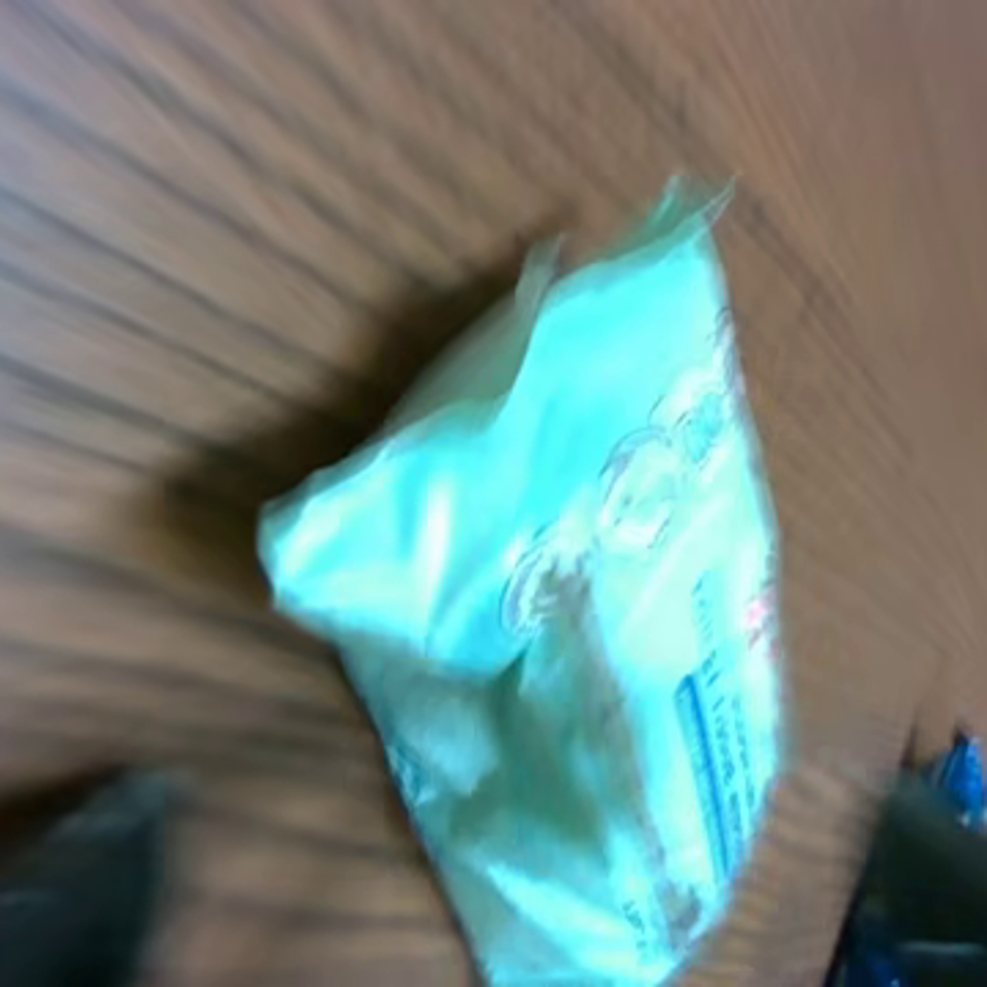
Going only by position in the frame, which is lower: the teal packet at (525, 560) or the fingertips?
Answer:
the fingertips
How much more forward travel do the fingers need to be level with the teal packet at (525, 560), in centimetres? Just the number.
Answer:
1.2
